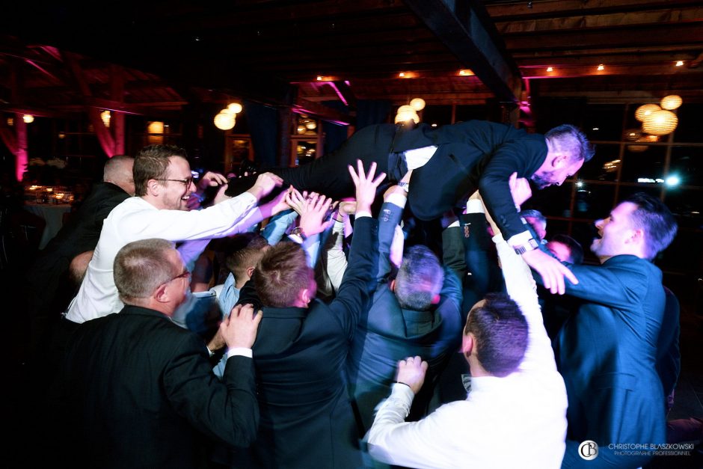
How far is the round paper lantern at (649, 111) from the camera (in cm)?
605.9
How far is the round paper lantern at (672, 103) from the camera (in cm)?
607.8
